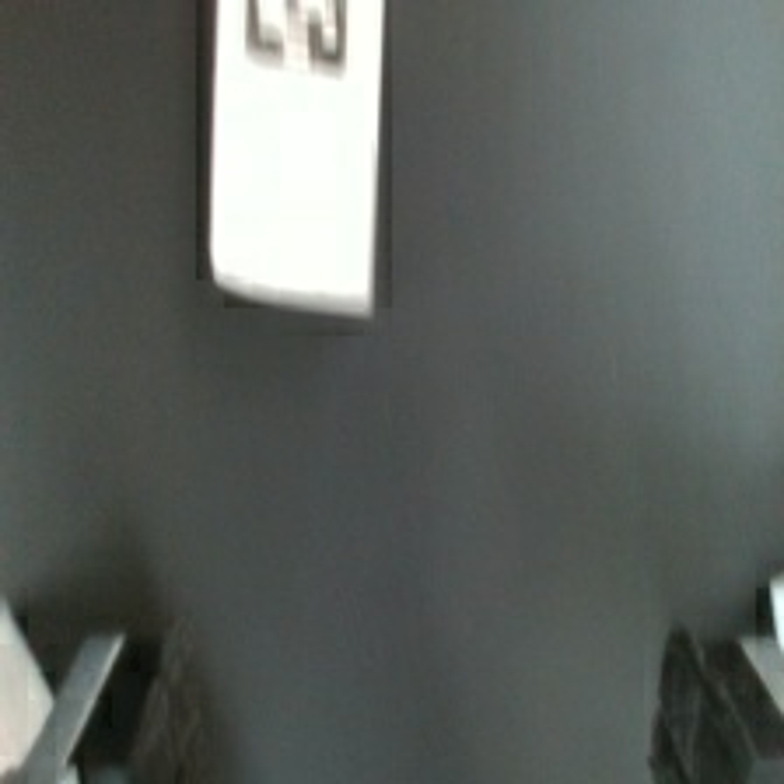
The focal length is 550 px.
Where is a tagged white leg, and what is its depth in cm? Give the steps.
Pixel: (292, 159)
Edge pixels: (208, 154), (379, 159)
Apparent span = √((379 − 208)² + (159 − 154)²) = 171 px
True span ≈ 3.3 cm
Distance = focal length × true span ÷ apparent span = 550 × 3.3 ÷ 171 = 10.6 cm
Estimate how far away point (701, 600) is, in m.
0.138
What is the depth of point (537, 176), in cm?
13.7
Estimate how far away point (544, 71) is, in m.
0.136
